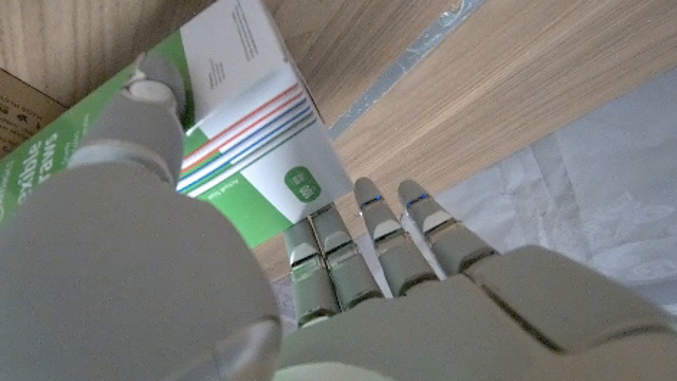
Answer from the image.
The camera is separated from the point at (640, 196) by 34.2 centimeters.
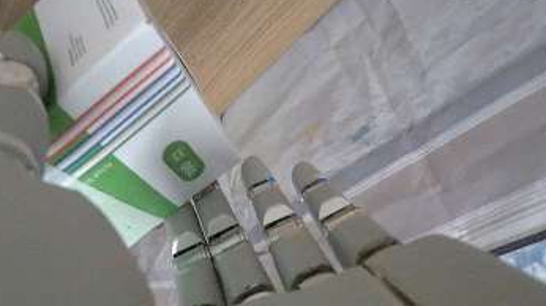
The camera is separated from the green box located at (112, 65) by 10.0 centimeters.
